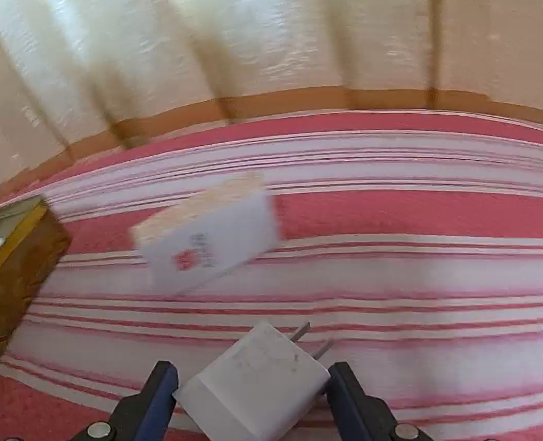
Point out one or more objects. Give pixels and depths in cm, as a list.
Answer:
- white plug adapter (255,391): 9.5 cm

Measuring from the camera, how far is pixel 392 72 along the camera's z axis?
332 millimetres

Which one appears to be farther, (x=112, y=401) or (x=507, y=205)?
(x=507, y=205)

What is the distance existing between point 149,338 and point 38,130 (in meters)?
0.428

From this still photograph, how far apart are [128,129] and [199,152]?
0.514 feet

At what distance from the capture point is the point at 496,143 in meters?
0.242

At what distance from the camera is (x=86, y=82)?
35.4 centimetres

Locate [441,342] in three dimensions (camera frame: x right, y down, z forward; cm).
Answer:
(7.2, 4.7, 11.1)

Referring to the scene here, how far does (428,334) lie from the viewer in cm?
11.6

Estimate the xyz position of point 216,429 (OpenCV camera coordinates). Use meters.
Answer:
(-0.017, 0.066, 0.084)

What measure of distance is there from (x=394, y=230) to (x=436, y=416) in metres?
0.105

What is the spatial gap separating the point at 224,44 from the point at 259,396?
36.1cm

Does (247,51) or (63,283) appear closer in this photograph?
(63,283)

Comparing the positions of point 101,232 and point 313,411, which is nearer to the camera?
point 313,411

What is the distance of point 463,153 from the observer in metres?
0.233

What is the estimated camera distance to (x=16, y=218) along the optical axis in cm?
25.4

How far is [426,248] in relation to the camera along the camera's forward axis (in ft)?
0.508

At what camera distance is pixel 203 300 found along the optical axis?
157 millimetres
